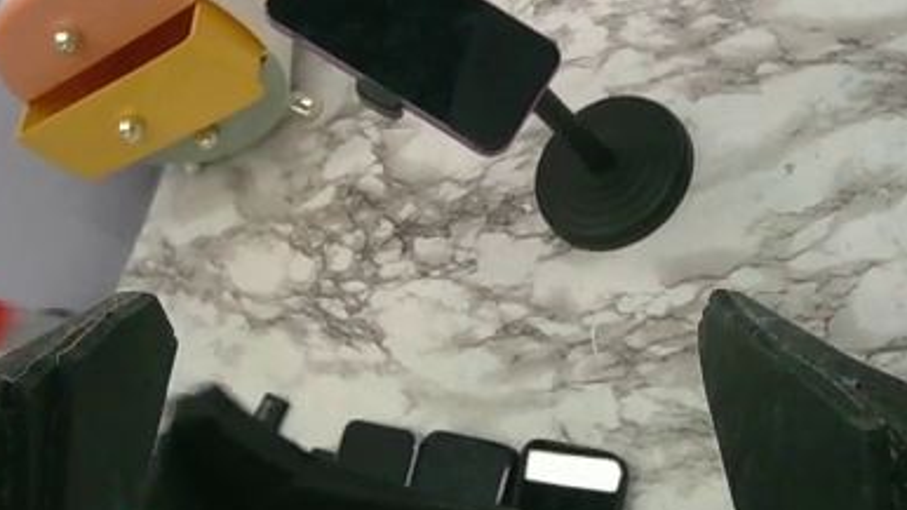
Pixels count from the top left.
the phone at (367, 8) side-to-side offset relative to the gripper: 1.7 inches left
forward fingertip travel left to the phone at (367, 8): 11.7 inches
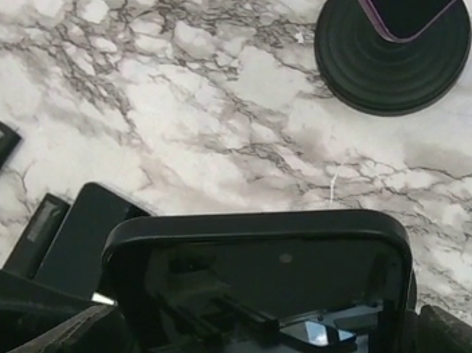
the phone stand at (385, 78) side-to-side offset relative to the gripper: 3.0 inches right
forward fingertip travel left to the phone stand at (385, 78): 9.9 inches
